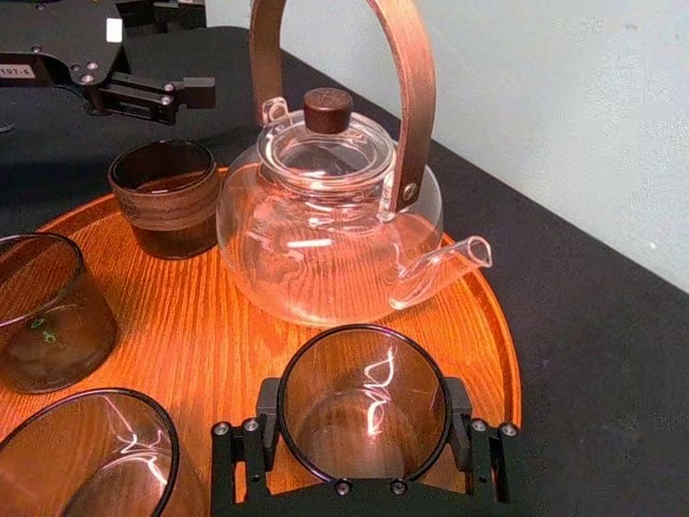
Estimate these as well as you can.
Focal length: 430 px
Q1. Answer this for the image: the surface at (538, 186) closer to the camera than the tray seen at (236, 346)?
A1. No.

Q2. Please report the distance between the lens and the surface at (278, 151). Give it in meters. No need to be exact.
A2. About 0.24 meters.

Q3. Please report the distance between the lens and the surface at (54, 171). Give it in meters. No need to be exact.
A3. About 0.39 meters.

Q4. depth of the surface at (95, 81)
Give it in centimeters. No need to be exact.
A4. About 25 centimeters.

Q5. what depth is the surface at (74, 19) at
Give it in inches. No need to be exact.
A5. About 10 inches.

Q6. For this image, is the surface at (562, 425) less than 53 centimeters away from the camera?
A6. Yes.

